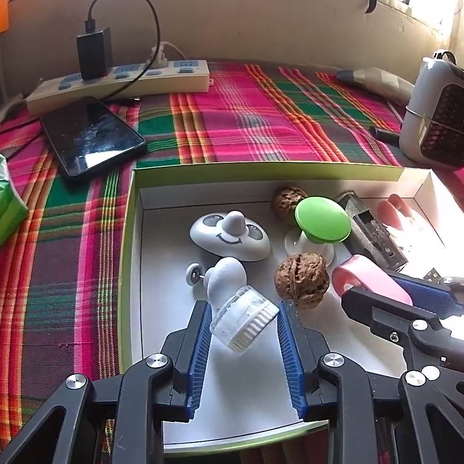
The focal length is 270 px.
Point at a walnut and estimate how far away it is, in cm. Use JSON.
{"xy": [301, 280], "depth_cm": 12.8}
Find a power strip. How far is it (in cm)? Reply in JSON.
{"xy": [188, 76], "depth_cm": 28.9}
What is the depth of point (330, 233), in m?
0.142
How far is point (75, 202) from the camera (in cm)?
17.5
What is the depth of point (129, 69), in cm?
29.7
